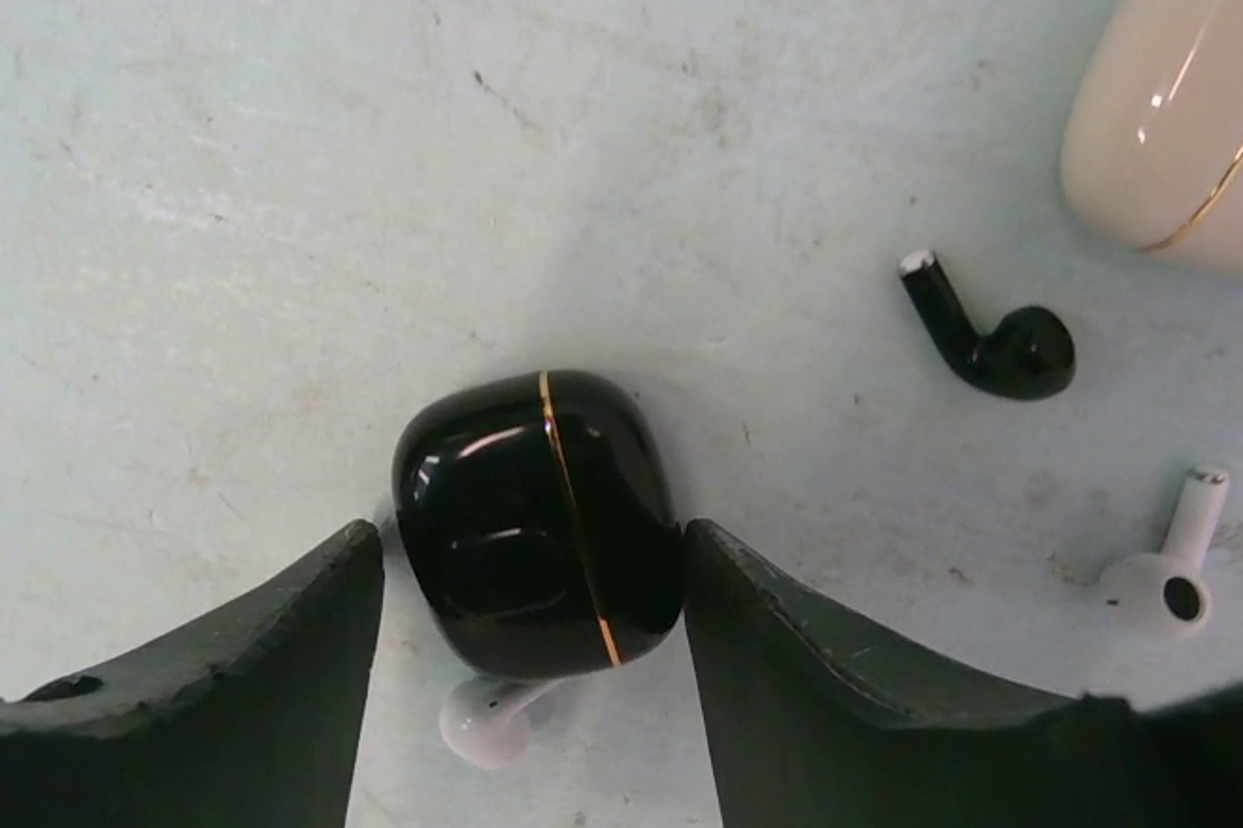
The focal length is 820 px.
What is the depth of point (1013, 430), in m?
0.142
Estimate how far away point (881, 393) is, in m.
0.140
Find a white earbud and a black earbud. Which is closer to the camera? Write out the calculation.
White earbud: at (481, 712), depth ≈ 15.3 cm
Black earbud: at (1010, 363), depth ≈ 12.8 cm
Compare the depths: 12.8 < 15.3
Closer: black earbud
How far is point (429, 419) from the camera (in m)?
0.133
